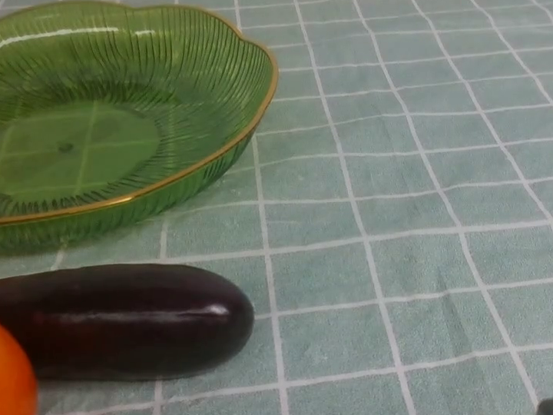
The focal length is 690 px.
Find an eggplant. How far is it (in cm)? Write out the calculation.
Position in the image: (113, 320)
Opposite edges: (75, 268), (75, 380)
Size in pixels = 380 - 268 = 112 px
Actual size ~ 4.4 cm
Depth = focal length * actual size / size in pixels = 690 * 4.4 / 112 = 27.1 cm
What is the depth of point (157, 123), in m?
0.435
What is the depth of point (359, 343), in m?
0.297
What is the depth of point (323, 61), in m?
0.500
